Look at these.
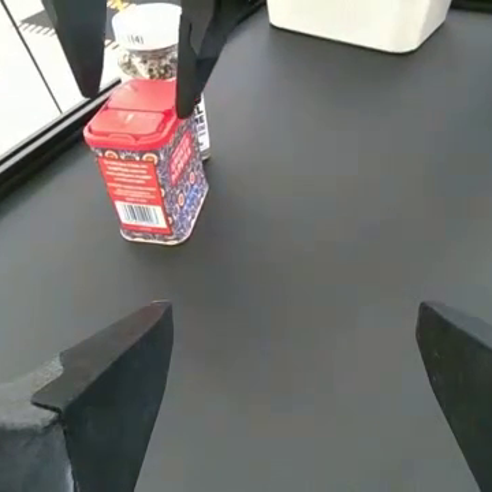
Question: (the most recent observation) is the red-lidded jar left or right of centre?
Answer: Left.

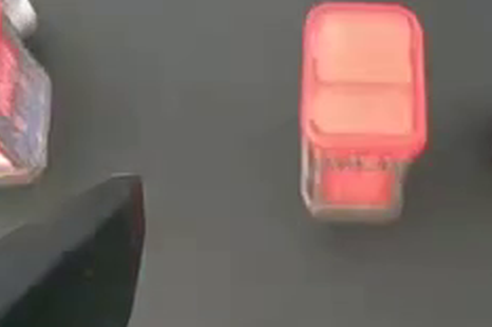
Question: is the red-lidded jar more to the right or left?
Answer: Right.

